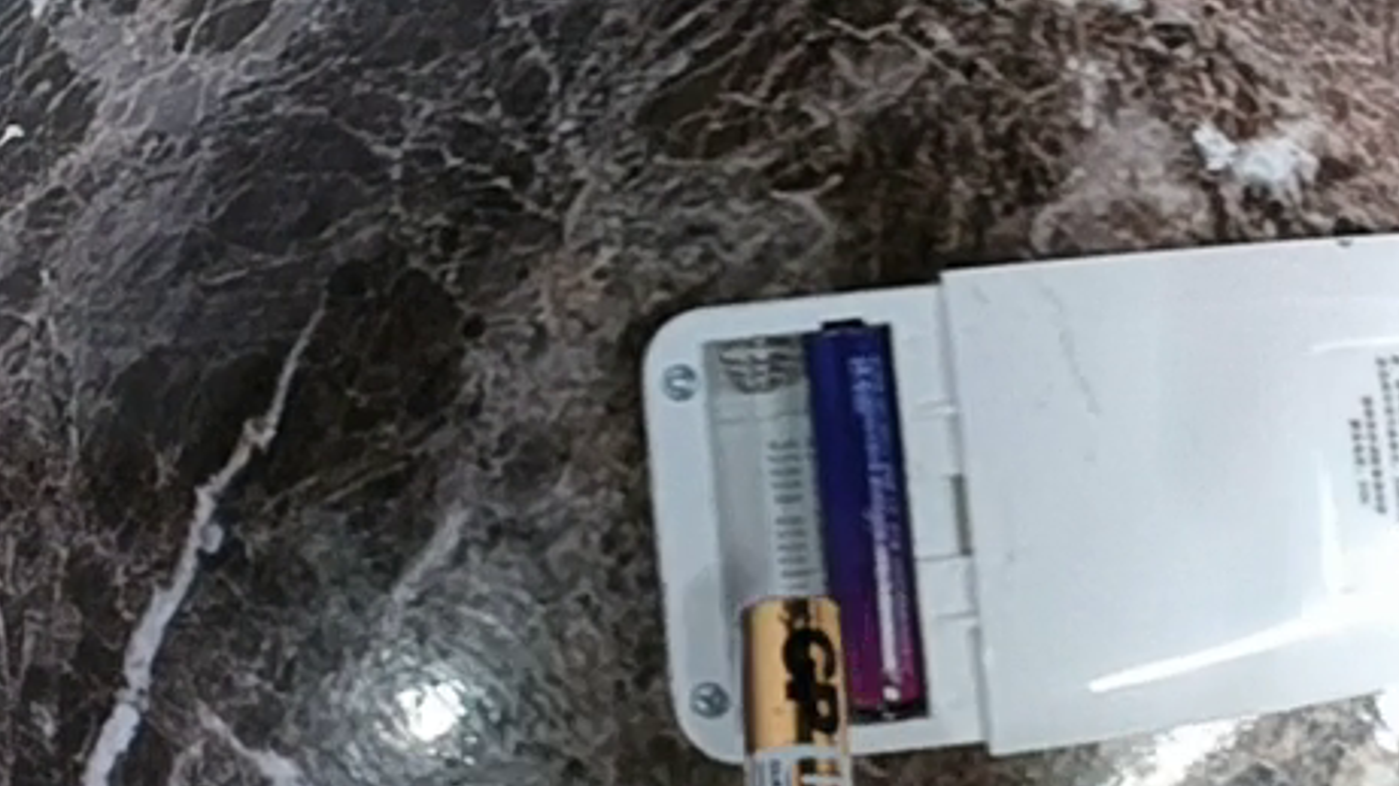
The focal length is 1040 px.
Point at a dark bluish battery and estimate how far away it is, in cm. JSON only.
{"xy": [848, 356], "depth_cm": 11.5}
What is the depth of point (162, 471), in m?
0.14
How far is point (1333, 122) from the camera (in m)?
0.13
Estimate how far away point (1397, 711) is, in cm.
12.1
